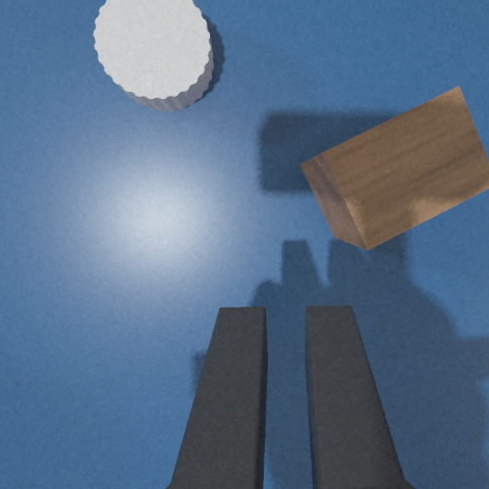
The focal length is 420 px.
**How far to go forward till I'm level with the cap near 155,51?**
9.6 cm.

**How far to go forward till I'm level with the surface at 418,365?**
7.3 cm.

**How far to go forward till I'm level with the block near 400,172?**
6.3 cm.

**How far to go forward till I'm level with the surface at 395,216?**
5.7 cm.

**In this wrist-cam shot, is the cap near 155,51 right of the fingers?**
Nope.

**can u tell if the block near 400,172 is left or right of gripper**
Right.

